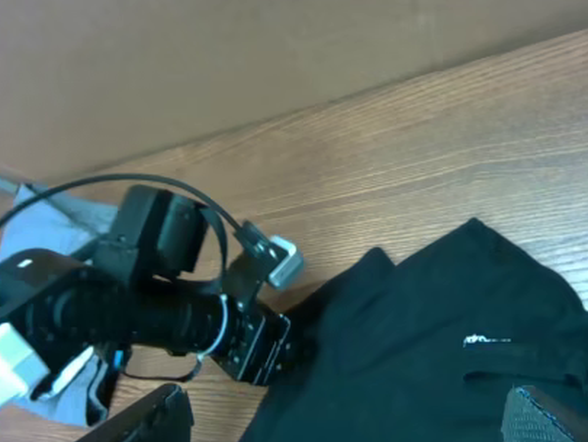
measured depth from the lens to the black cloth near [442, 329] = 472 mm
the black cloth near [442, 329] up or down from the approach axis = down
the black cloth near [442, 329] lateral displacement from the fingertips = right by 94 mm
